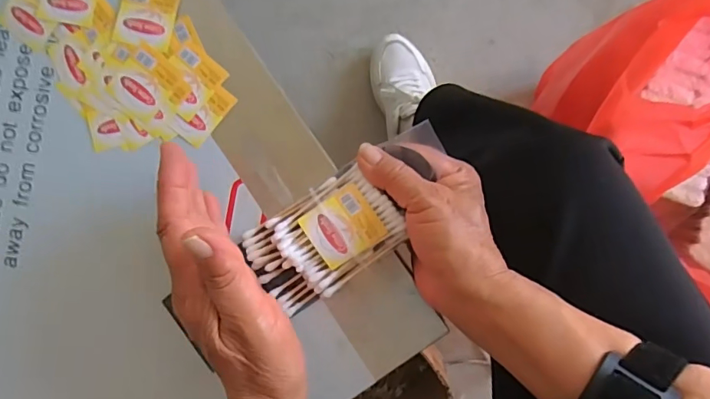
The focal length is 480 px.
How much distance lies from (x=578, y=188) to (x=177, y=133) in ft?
0.856

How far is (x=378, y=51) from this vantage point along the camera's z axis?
74.2 centimetres

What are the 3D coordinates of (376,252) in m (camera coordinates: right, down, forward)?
(0.014, 0.034, 0.306)

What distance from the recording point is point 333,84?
0.788 m

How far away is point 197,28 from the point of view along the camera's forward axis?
0.325 metres

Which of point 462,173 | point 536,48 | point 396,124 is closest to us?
point 462,173

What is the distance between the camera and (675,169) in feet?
1.298

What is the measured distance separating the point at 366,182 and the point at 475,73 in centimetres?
54.4

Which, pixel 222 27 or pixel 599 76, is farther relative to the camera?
pixel 599 76

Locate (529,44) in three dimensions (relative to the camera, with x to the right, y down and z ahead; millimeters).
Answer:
(284, -251, 777)

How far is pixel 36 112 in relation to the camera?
1.080 feet

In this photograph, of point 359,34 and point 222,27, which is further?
point 359,34

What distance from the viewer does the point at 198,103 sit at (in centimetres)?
32.2

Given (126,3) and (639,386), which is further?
(126,3)

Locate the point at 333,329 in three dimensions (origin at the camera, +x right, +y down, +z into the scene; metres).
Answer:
(-0.014, 0.085, 0.313)

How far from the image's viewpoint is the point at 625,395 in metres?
0.225

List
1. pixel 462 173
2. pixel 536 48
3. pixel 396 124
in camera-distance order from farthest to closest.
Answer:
1. pixel 536 48
2. pixel 396 124
3. pixel 462 173

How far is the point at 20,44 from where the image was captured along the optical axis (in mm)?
331

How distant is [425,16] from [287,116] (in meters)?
0.551

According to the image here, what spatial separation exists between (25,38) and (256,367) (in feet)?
0.920

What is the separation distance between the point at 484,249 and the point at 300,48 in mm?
619

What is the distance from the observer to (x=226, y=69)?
323 millimetres

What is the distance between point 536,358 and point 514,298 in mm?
32
